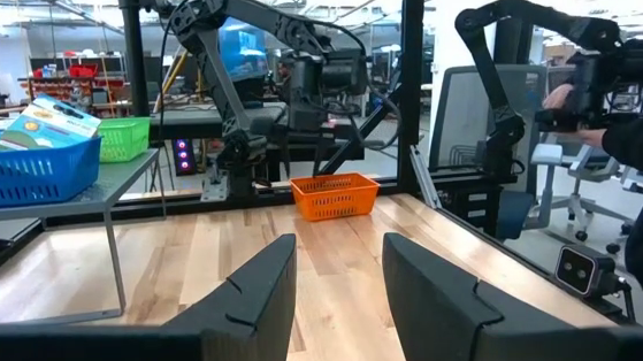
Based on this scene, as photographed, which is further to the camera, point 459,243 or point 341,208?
point 341,208

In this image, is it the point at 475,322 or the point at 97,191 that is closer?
the point at 475,322

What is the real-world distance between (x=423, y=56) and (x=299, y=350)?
611 mm

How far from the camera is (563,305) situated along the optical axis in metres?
0.413

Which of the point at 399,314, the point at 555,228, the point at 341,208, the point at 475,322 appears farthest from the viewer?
the point at 555,228

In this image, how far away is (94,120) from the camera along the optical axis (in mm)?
413

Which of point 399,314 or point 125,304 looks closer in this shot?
point 399,314

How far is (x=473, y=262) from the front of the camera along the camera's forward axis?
0.513 meters

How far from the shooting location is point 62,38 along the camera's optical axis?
3721 millimetres

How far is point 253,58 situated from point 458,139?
105.7 centimetres

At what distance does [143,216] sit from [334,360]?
1.709 ft

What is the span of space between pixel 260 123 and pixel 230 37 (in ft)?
1.759

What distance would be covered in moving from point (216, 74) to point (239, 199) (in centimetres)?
24.6

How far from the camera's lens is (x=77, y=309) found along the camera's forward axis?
1.365ft

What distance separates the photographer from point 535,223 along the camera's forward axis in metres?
1.668

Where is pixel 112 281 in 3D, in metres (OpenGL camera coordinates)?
(-0.277, -0.133, -0.478)

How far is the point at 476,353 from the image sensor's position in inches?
2.38

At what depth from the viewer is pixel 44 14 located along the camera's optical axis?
11.878 feet

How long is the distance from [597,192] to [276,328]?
10.928 feet

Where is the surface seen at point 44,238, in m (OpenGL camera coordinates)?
(-0.478, -0.100, -0.617)

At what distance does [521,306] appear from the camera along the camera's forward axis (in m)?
0.066

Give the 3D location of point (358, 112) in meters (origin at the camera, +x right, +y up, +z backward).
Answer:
(0.064, 0.120, -0.659)

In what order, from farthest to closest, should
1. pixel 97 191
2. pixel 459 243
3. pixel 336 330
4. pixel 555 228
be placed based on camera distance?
pixel 555 228
pixel 459 243
pixel 97 191
pixel 336 330
